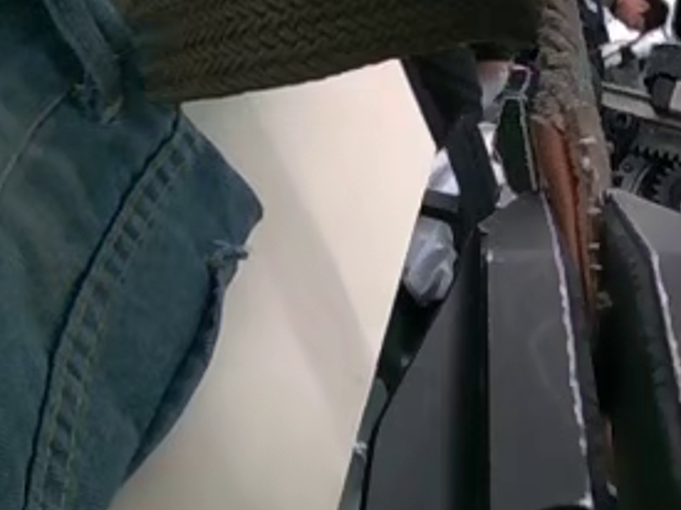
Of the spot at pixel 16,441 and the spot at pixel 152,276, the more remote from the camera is the spot at pixel 152,276.
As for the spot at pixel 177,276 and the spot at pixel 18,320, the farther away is the spot at pixel 177,276.
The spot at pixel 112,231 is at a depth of 0.276 m.
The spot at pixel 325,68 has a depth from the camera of 0.203 m.
